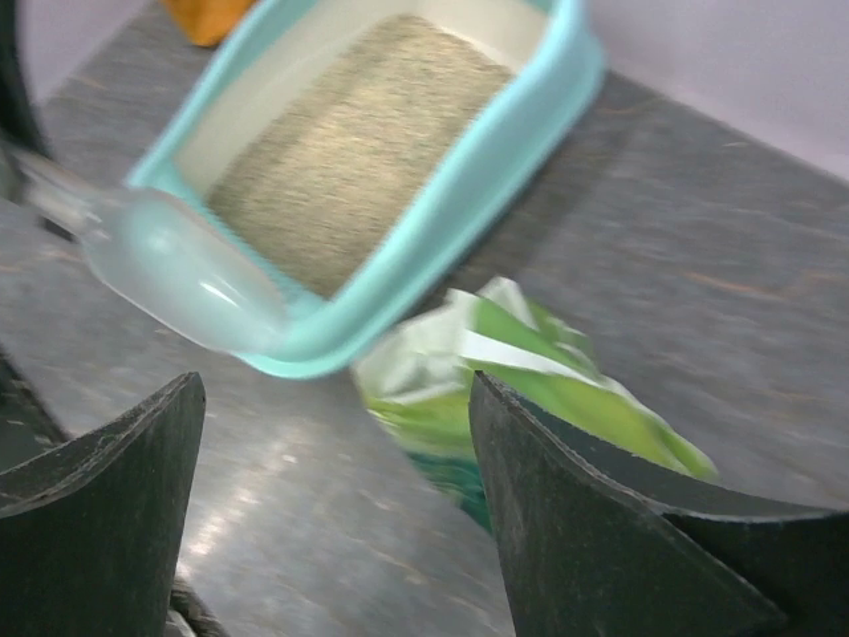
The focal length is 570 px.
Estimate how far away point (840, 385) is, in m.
0.484
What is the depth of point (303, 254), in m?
0.633
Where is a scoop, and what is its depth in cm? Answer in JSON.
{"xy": [161, 255], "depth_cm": 28.8}
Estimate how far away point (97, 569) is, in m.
0.084
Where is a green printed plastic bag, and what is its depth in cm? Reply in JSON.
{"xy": [492, 332], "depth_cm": 27.1}
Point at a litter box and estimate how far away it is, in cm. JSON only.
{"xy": [297, 33], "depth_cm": 65.9}
